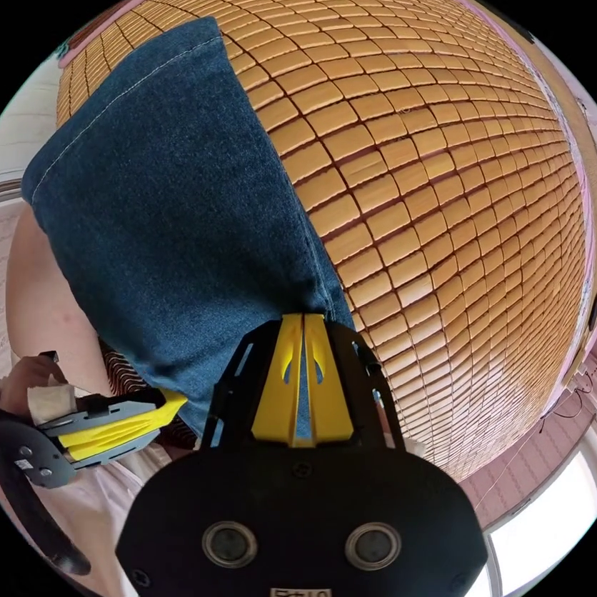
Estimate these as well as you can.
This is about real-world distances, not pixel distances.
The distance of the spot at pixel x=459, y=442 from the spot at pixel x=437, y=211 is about 484 mm.
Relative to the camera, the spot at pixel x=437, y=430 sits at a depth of 263 mm.
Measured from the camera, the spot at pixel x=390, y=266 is 183 mm away.
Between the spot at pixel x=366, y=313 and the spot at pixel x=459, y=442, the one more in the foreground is the spot at pixel x=366, y=313.
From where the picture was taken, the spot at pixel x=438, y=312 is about 199 mm away.
